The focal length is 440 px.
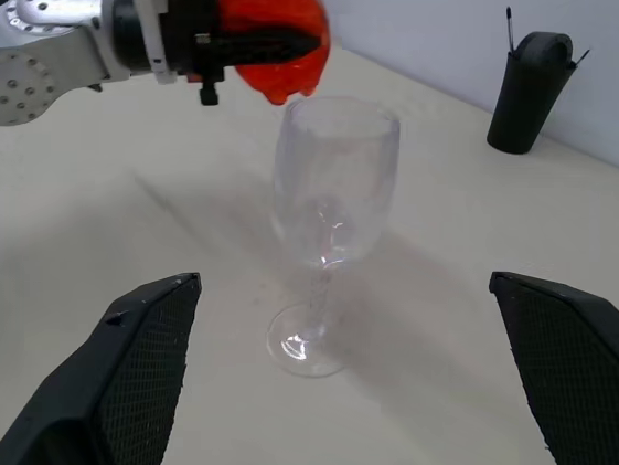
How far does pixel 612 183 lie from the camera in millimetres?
544

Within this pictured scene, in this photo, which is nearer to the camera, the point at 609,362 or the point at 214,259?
the point at 609,362

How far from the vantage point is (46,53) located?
281 mm

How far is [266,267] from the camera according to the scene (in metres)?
0.384

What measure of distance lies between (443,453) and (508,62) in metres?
0.471

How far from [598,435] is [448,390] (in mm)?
246

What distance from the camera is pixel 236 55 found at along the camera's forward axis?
29.9 centimetres

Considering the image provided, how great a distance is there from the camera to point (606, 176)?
21.98 inches

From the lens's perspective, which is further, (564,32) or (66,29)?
(564,32)

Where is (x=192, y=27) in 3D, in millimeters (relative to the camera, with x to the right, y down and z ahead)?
(-76, -133, 283)

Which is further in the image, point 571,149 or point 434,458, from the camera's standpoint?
point 571,149

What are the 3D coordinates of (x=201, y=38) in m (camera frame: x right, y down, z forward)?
(-0.071, -0.128, 0.288)

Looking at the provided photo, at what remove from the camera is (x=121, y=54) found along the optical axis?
0.956ft

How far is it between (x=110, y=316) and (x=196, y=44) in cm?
26.1

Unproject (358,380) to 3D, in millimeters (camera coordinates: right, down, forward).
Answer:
(34, 102, 299)

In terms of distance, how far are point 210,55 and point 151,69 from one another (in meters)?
0.044

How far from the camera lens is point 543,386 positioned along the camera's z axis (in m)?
0.083

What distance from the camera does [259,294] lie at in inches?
14.11

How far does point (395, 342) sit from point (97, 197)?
1.074 ft

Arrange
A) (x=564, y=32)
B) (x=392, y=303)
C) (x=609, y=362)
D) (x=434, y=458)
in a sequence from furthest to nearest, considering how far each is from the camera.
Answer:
(x=564, y=32) → (x=392, y=303) → (x=434, y=458) → (x=609, y=362)

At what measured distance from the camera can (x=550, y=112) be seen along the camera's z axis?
0.556 metres

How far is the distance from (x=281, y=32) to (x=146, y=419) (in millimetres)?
276

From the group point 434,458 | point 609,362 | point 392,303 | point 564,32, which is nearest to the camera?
point 609,362
